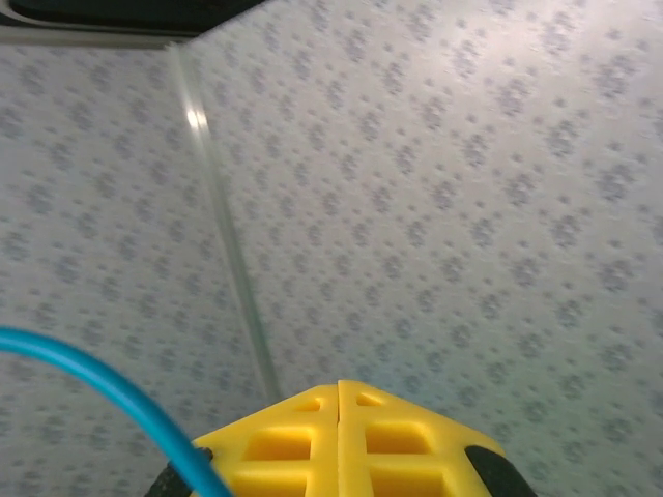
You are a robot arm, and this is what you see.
Need the closer of the surface at (554,236) and the surface at (218,414) to the camera. Reply in plain English.
The nearer one is the surface at (554,236).
From the camera's point of view, is the surface at (416,146) more than 50 centimetres away? Return a boolean.
true
How far away does the surface at (612,433) sit from the point where this was shot? (Unit: cm) Reply in plain English.
It's 62.5 centimetres away.
the camera and the surface at (260,238) more than 40 centimetres apart? Return a boolean.
true
Checking: how far is the surface at (293,382) from my camera right now? (Unit: cm) Reply in plain English.
Looks like 107.1 centimetres.
The surface at (303,111) to the surface at (612,433), how far? (Unit: cm) Reply in plain English.
They're about 74.8 centimetres apart.
depth of the surface at (303,111)
(Unit: cm) Reply in plain English.
Approximately 75.9 centimetres.
